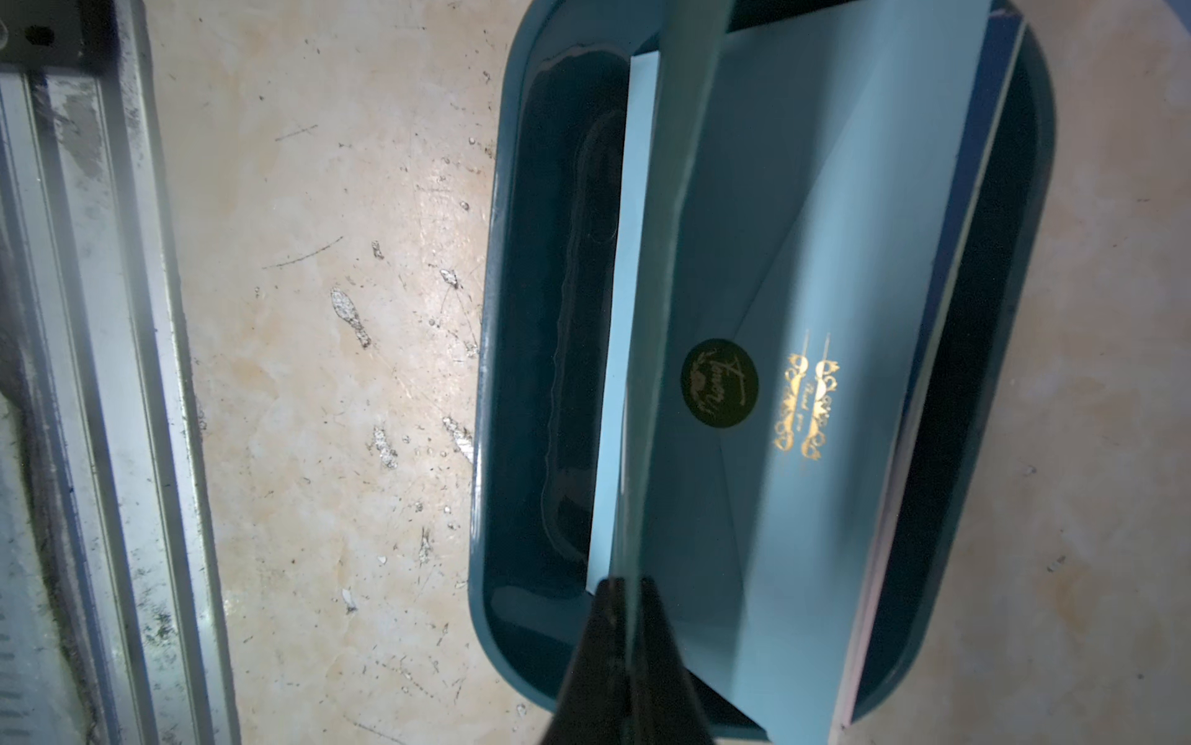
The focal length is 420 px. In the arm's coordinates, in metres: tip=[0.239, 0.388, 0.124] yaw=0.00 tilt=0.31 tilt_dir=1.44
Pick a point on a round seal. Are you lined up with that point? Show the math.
Round seal: at (729, 401)
Going straight down, the gripper lands at: (604, 456)
Offset right in the picture ~ 0.041 m
Offset up in the picture ~ 0.031 m
Picture right, in the arm's axes = (cos(yaw), sin(yaw)) = (cos(0.00), sin(0.00)) = (1.000, 0.000)
Picture up, in the arm's axes = (-sin(yaw), cos(yaw)) = (0.000, 1.000)
Move = offset right * picture right + offset up * picture up = 0.041 * (1.000, 0.000) + 0.031 * (0.000, 1.000) = (0.041, 0.031) m
Target = tip + move = (0.239, 0.388) + (0.041, 0.031) = (0.280, 0.419) m
Length of the move = sqrt(0.041**2 + 0.031**2) = 0.051 m
Lined up (within 0.02 m)? 0.051 >= 0.02, so no
